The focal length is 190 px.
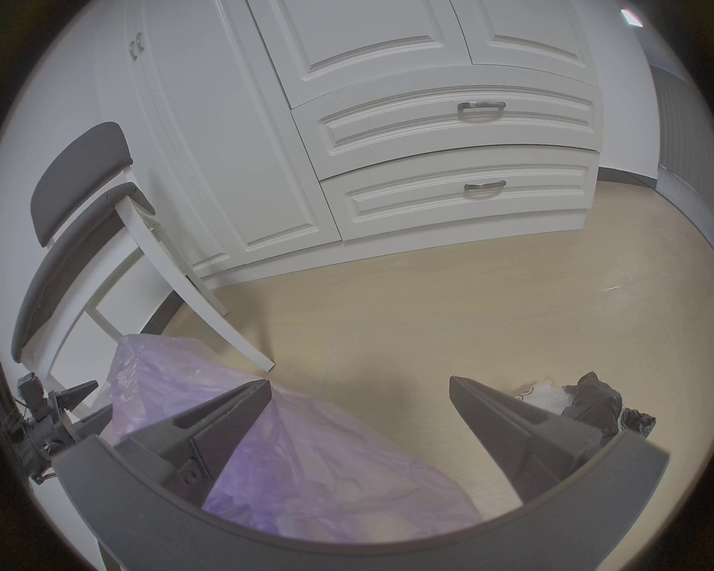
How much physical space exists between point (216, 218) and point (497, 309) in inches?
32.46

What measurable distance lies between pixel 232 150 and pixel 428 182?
509mm

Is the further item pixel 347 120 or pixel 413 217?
pixel 413 217

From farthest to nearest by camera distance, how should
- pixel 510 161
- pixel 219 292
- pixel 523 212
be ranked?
pixel 219 292
pixel 523 212
pixel 510 161

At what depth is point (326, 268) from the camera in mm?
627

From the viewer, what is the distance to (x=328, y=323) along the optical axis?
1.473 feet

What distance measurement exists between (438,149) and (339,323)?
0.451 meters

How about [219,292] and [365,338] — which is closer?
[365,338]

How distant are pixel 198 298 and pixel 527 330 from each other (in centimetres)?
57.5

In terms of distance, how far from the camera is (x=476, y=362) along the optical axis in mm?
280

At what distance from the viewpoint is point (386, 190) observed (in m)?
0.439

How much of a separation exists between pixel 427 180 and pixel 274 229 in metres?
0.450

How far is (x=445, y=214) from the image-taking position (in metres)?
0.456

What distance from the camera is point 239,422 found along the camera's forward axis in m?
0.059

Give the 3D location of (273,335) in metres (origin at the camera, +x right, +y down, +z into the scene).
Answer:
(-0.217, 0.130, 0.473)

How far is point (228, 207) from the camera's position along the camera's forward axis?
50.9 cm

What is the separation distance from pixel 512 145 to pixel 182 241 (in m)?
1.134

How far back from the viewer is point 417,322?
0.378 meters

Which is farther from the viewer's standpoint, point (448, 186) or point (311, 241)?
point (311, 241)

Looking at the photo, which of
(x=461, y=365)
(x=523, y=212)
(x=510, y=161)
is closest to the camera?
(x=461, y=365)

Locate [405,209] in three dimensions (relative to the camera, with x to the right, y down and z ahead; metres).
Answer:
(0.124, -0.195, 0.467)

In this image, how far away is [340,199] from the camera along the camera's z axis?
1.539 feet

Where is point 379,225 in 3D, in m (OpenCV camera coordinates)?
(0.060, -0.163, 0.504)
